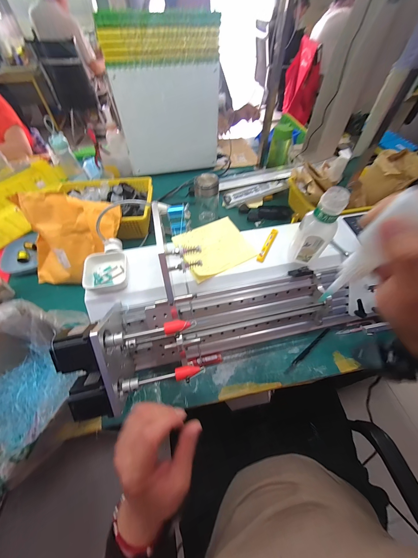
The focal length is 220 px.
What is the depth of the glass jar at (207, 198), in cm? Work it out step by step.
Edges: (205, 173), (205, 224)
Physical size across the line of sight ~ 15.4 cm
Size in the image = 224 - 173 = 51 px
Depth = focal length * physical size / size in the image = 220 * 15.4 / 51 = 66.4 cm
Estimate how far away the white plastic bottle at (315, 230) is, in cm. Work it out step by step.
Edges: (336, 185), (302, 264)
Physical size across the line of sight ~ 16.1 cm
Size in the image = sqrt((336 - 302)**2 + (264 - 185)**2) = 86 px
Depth = focal length * physical size / size in the image = 220 * 16.1 / 86 = 41.2 cm
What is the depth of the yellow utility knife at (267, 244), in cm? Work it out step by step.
Edges: (275, 229), (258, 262)
Physical size across the line of sight ~ 8.4 cm
Size in the image = sqrt((275 - 258)**2 + (262 - 229)**2) = 37 px
Depth = focal length * physical size / size in the image = 220 * 8.4 / 37 = 49.9 cm
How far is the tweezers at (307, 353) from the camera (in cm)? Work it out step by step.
Edges: (285, 373), (329, 328)
Physical size across the line of sight ~ 14.2 cm
Size in the image = sqrt((329 - 285)**2 + (373 - 328)**2) = 63 px
Depth = focal length * physical size / size in the image = 220 * 14.2 / 63 = 49.6 cm
